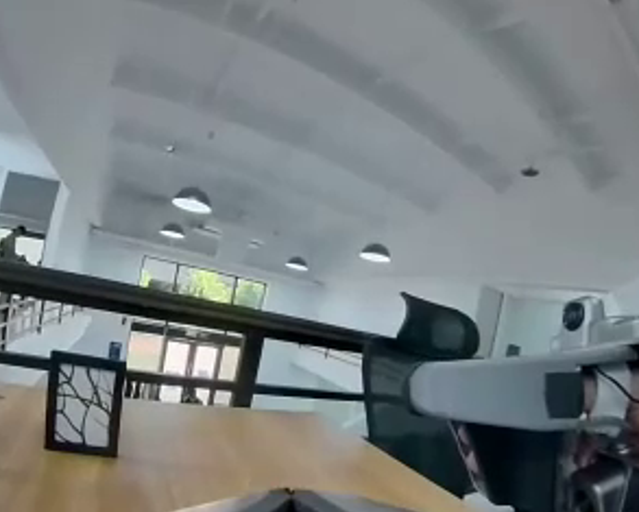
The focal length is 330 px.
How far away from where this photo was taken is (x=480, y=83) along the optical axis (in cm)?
313.6

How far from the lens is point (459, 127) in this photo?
3858 millimetres

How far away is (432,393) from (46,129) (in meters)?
3.731

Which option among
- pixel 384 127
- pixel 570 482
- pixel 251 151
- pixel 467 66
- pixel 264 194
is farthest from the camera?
pixel 264 194

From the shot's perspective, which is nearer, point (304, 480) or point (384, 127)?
point (304, 480)

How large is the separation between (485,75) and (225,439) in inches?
146.36

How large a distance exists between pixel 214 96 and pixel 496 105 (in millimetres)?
3156

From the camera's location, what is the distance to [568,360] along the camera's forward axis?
4.69 inches

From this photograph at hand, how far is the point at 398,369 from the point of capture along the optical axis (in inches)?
33.25

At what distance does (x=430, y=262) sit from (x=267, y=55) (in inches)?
166.02

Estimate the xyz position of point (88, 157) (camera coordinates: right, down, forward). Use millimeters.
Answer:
(-3141, -1516, 4021)

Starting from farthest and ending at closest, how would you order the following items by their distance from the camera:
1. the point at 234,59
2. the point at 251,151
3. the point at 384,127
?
the point at 251,151
the point at 384,127
the point at 234,59

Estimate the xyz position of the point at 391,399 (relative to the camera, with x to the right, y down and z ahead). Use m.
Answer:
(0.197, 0.372, 0.806)

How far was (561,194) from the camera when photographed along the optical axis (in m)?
4.280

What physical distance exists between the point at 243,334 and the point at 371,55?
10.682 ft

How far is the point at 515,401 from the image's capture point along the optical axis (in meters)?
0.120

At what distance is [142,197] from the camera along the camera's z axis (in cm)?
569.9

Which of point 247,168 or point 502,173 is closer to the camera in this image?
point 502,173

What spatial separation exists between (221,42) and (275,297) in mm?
4709

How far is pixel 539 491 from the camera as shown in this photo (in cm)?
13.5

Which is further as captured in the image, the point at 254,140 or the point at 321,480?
the point at 254,140

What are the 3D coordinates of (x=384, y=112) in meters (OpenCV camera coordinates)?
(0.775, -1.710, 3.898)

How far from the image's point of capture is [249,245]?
6.529m
